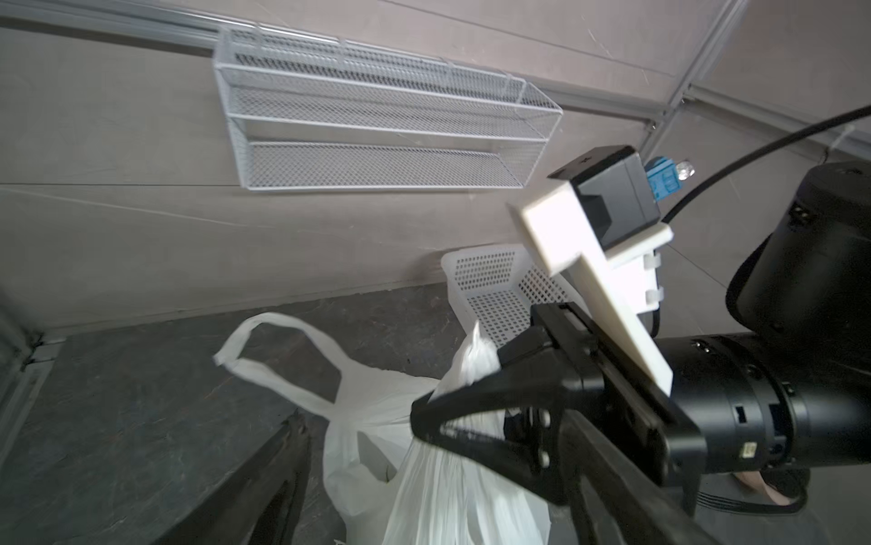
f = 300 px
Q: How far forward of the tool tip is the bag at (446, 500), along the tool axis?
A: 0.019 m forward.
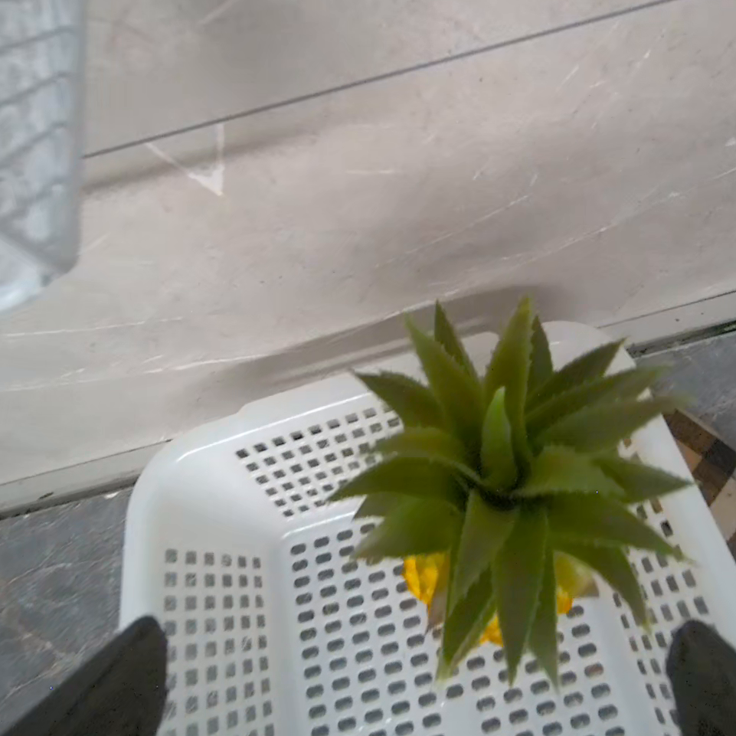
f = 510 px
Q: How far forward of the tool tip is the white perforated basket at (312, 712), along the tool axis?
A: 0.116 m forward.
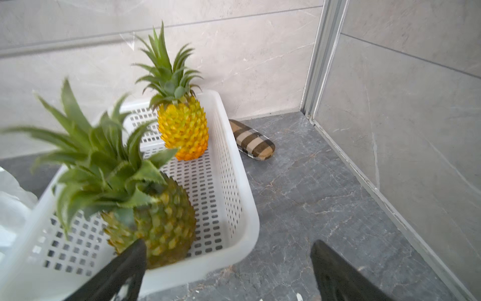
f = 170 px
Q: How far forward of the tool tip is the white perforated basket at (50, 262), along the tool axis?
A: 0.058 m forward.
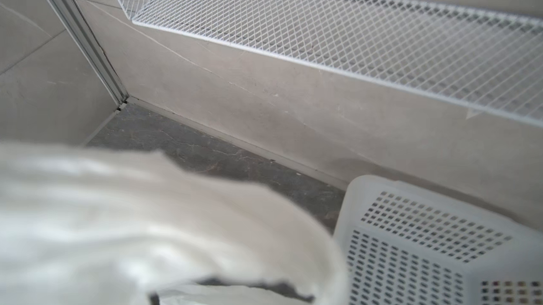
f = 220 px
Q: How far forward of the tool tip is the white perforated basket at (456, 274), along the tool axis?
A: 0.190 m forward.
